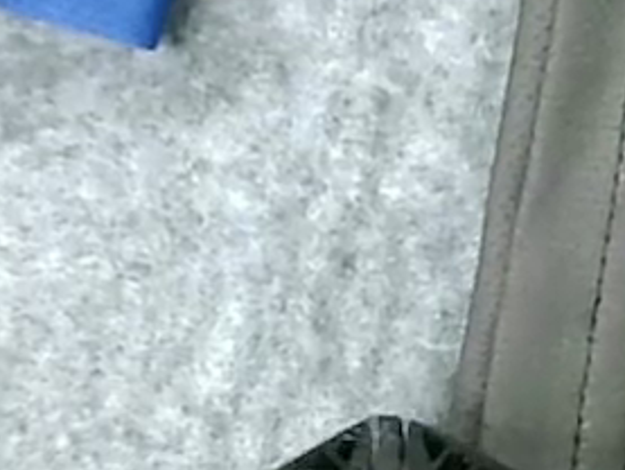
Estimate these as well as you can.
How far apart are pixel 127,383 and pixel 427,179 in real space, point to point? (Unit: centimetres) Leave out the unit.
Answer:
4.6
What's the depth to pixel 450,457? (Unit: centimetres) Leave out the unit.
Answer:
11.3
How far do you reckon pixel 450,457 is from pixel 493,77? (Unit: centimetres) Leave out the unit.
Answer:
4.8
